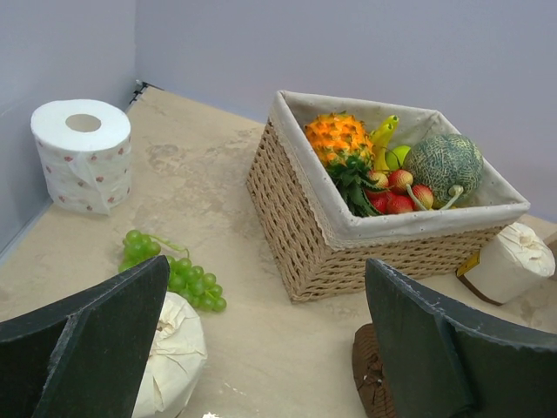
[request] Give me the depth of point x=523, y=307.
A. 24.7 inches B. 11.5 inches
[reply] A
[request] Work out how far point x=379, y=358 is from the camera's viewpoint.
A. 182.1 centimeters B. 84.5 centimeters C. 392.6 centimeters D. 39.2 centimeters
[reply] D
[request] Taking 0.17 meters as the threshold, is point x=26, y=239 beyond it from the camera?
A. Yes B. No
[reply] A
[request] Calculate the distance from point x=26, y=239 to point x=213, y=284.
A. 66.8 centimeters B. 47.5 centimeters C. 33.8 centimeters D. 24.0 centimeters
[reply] D
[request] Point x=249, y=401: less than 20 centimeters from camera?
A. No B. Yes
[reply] A
